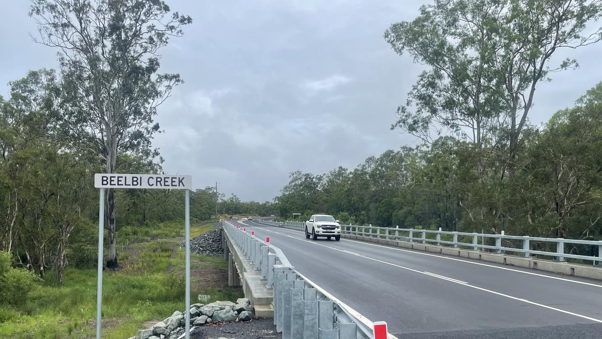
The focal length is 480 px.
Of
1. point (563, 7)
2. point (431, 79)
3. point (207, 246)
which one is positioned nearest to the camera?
point (563, 7)

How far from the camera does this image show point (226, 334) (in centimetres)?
900

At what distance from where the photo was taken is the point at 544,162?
27234mm

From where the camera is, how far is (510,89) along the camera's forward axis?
109ft

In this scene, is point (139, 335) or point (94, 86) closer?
point (139, 335)

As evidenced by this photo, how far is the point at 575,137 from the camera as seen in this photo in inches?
1037

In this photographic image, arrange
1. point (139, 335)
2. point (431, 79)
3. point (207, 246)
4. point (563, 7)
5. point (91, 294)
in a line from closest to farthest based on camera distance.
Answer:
1. point (139, 335)
2. point (91, 294)
3. point (563, 7)
4. point (431, 79)
5. point (207, 246)

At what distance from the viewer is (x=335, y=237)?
35.2m

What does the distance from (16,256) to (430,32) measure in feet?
106

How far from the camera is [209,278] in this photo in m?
30.3

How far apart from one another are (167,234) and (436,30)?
52.6m

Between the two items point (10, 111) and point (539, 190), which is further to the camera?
point (10, 111)

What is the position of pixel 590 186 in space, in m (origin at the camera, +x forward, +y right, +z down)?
(26.44, 15.98, 0.92)

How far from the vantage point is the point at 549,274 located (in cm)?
1566

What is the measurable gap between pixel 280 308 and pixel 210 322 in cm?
304

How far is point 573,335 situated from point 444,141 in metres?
38.7

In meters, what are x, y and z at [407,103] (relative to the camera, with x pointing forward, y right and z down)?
(39.94, 8.94, -5.52)

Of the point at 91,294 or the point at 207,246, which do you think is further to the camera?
the point at 207,246

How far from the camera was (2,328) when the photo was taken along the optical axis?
51.9ft

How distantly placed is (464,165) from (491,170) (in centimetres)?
668

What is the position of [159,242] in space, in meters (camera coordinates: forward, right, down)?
(59.03, -17.45, 8.97)

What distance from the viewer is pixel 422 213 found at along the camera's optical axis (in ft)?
247

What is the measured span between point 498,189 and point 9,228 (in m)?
28.8
